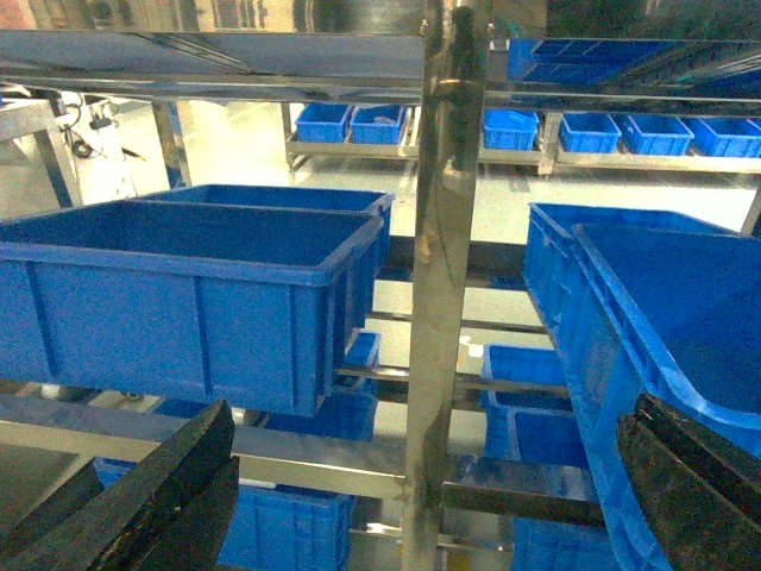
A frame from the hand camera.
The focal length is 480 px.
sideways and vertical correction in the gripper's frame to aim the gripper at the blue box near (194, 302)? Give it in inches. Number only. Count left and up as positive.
+8.1, -7.1
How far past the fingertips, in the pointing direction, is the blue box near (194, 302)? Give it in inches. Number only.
13.4
